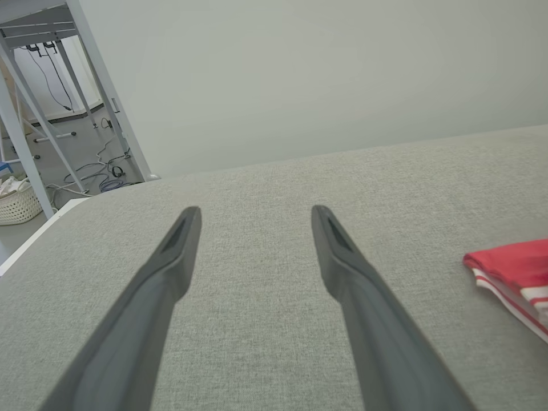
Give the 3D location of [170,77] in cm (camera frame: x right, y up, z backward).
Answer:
(-23.0, 28.7, -58.8)

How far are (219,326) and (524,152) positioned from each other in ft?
1.356

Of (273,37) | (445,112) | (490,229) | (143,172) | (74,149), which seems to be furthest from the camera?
(74,149)

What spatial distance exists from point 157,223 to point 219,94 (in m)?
0.387

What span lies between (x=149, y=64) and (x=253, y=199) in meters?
0.449

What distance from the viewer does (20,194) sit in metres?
1.106

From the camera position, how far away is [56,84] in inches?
88.43

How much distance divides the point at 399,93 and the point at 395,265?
48.5cm

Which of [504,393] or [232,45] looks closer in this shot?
[504,393]

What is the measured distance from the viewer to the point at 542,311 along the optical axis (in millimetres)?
187

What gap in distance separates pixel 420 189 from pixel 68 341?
14.72 inches

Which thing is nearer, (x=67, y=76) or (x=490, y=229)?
(x=490, y=229)

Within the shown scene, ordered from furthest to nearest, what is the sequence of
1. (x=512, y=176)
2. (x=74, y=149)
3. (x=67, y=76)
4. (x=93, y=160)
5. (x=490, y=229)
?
(x=67, y=76) > (x=74, y=149) > (x=93, y=160) > (x=512, y=176) > (x=490, y=229)

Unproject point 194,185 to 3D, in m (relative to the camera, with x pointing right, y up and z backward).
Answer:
(-0.119, 0.030, -0.411)

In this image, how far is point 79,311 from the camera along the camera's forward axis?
244mm

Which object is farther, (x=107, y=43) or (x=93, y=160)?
(x=93, y=160)

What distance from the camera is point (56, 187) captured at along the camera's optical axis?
4.607 ft

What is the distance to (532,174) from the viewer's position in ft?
1.036

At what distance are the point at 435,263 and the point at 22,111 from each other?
9.182ft

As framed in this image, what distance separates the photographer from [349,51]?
0.553 m

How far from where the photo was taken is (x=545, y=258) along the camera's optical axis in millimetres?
218

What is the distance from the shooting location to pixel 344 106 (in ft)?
2.030

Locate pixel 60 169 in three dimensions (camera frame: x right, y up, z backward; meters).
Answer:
(-1.368, 0.232, -1.628)
